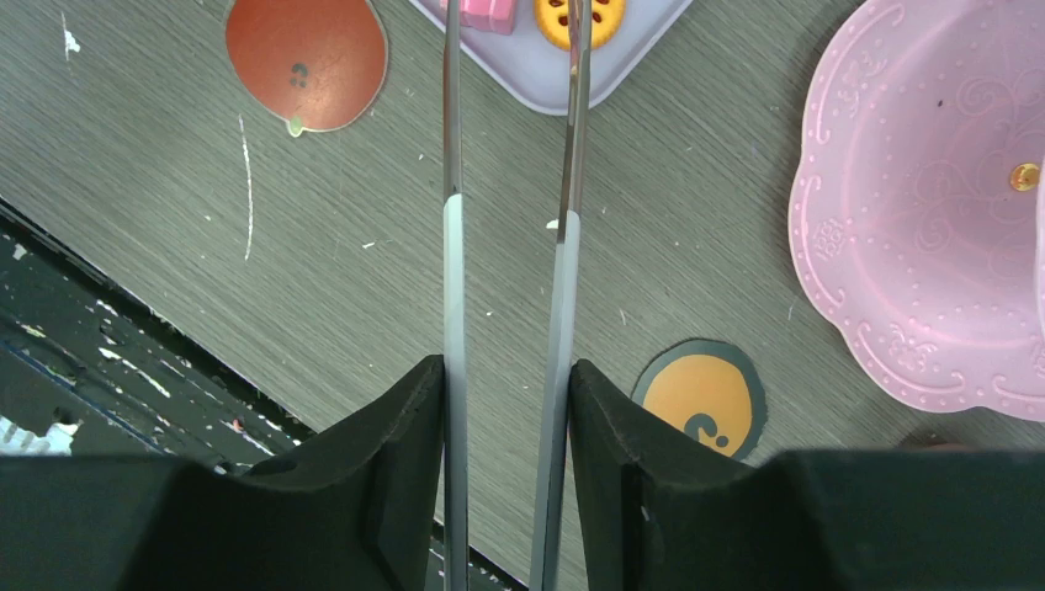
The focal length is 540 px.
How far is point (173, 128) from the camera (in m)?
0.292
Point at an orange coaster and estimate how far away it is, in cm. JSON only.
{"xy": [306, 43], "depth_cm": 28.0}
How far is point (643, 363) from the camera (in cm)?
31.2
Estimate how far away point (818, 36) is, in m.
0.271
